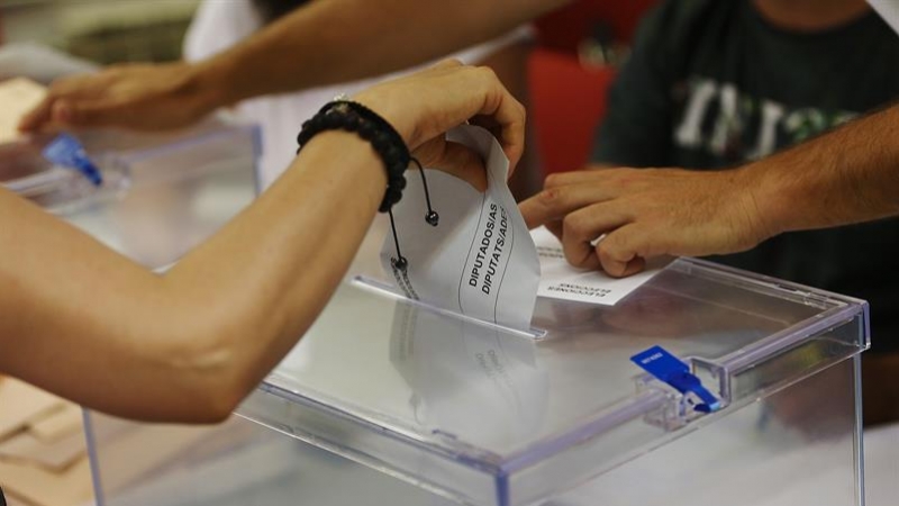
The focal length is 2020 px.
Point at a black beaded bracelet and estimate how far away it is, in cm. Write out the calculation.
Location: (380, 145)
Endpoints: (333, 102), (429, 224)
Span in the image = sqrt((429 - 333)^2 + (224 - 102)^2) = 155 px
Actual span: about 9.0 cm
Depth = focal length * actual span / span in the image = 2020 * 9.0 / 155 = 117.3 cm
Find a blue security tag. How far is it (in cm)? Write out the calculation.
Location: (677, 376)
Endpoints: (641, 352), (719, 408)
Span in the image = sqrt((719 - 641)^2 + (408 - 352)^2) = 96 px
Actual span: about 5.8 cm
Depth = focal length * actual span / span in the image = 2020 * 5.8 / 96 = 122.0 cm
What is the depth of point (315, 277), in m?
1.12
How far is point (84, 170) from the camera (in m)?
1.71
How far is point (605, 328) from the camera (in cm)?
128.5
